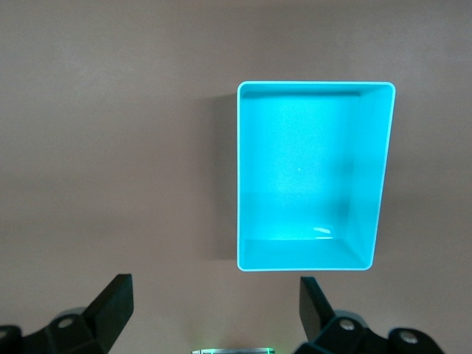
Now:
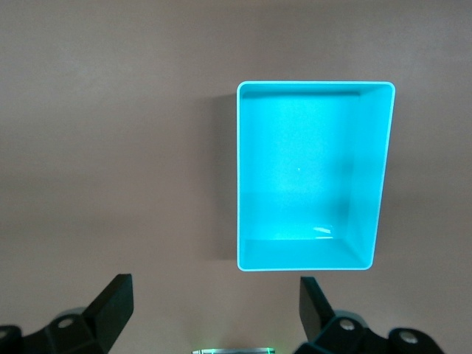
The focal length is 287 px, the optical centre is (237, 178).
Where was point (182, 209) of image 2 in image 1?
[182, 209]
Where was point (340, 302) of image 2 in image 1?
[340, 302]
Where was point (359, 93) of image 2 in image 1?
[359, 93]
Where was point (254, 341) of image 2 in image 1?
[254, 341]
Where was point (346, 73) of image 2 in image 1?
[346, 73]
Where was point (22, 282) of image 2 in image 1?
[22, 281]
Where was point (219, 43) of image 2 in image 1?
[219, 43]
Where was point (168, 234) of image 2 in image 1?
[168, 234]
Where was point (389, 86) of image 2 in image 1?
[390, 87]
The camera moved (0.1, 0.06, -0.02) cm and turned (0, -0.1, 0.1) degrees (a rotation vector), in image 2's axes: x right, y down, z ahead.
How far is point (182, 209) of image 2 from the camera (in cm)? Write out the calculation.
Match in image 1: (182, 209)
Lens distortion: small
Corrected for the turn = (182, 209) rotated by (0, 0.1, -0.1) degrees = (183, 209)
Shift in x = 183 - 182 = 1 px, too small to triangulate
Depth ~ 52.4 cm
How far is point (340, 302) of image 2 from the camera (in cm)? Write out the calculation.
Match in image 1: (340, 302)
Lens distortion: small
Corrected for the turn = (340, 302) rotated by (0, 0.1, -0.1) degrees = (341, 302)
Shift in x = 341 - 340 = 1 px, too small to triangulate
Depth ~ 57.2 cm
